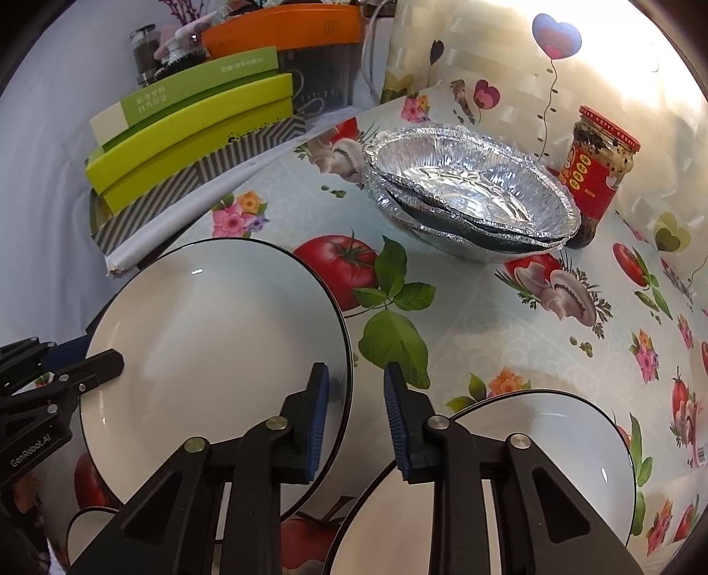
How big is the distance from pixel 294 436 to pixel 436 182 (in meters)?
0.25

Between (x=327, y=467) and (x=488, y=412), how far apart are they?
2.83 inches

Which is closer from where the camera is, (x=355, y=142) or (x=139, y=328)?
(x=139, y=328)

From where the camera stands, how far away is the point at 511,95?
0.804ft

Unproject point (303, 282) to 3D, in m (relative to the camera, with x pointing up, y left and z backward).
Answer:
(0.010, 0.026, -0.144)

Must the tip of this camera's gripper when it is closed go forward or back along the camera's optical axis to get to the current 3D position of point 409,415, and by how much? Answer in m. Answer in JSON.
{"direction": "back", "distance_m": 0.048}

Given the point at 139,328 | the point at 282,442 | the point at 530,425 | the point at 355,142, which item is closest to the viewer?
the point at 282,442

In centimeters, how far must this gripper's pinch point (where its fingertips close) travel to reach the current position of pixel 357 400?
1.7

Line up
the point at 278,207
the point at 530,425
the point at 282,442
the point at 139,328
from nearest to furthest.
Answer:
1. the point at 282,442
2. the point at 530,425
3. the point at 139,328
4. the point at 278,207

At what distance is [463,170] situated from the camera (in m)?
0.24

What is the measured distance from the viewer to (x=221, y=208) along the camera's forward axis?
0.21m

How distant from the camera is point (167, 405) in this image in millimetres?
128

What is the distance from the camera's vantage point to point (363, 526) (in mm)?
87

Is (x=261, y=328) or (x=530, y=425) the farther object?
(x=261, y=328)

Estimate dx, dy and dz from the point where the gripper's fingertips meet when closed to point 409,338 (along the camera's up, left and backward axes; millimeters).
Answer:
(15, -32, -27)

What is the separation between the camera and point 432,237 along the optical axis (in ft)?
0.58

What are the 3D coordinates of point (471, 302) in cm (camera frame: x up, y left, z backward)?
(-0.1, -7.8, -16.8)

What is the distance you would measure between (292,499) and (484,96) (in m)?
0.47

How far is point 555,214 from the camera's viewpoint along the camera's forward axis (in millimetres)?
173

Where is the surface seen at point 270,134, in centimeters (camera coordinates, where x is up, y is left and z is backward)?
(22.5, 11.1, -30.5)

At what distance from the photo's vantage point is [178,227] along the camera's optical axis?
0.26 m

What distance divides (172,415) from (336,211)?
0.20 meters

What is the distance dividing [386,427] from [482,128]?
42.4 cm

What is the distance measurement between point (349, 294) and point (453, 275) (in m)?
0.07

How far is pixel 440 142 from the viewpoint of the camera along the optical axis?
233mm

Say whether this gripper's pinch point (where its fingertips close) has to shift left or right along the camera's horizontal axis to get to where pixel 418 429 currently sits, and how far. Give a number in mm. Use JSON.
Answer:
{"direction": "right", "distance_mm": 19}

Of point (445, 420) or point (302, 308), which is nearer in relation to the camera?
point (445, 420)
